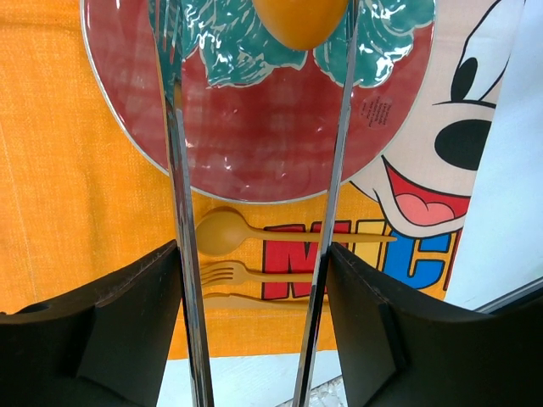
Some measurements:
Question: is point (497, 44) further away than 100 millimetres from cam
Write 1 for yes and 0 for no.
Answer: 1

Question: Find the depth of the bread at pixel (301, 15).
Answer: Depth: 17.3 centimetres.

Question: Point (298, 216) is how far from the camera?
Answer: It's about 27.3 centimetres away.

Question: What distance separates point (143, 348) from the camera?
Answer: Approximately 10.0 centimetres.

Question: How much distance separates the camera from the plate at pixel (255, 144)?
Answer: The plate at pixel (255, 144) sits about 23.7 centimetres away.

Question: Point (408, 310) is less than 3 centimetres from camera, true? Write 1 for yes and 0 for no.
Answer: 0

